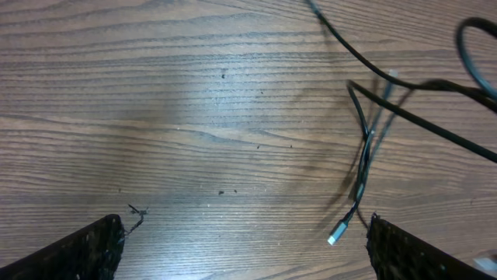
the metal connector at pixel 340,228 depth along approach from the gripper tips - 165 millimeters
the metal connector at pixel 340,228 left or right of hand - Right
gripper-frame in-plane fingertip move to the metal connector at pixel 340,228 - Right: 115 millimeters; down: 166 millimeters
